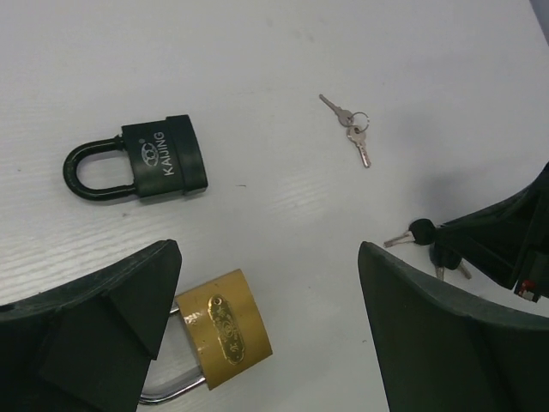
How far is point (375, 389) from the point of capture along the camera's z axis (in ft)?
0.928

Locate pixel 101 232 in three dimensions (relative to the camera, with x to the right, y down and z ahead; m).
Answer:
(-0.120, 0.016, 0.226)

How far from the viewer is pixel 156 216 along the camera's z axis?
24.3cm

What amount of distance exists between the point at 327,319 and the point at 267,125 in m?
0.174

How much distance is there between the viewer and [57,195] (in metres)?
0.220

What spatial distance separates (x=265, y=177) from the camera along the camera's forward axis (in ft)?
0.936

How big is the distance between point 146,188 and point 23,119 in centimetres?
9.5

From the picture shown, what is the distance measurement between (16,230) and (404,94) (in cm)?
38.0

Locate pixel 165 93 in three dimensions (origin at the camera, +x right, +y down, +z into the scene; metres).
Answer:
(-0.089, -0.092, 0.266)

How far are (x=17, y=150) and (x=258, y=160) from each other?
0.169m

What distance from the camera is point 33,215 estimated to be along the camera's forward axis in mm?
213

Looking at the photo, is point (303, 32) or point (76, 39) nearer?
point (76, 39)

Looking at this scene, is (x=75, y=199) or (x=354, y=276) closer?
(x=75, y=199)

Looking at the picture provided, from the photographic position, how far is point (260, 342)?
0.237 m

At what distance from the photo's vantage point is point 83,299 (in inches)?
3.16

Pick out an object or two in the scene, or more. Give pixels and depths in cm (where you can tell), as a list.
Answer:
- brass padlock (224, 326): 22.8 cm
- black padlock (150, 158): 22.4 cm
- ring (367, 118)

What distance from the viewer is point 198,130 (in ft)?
0.887
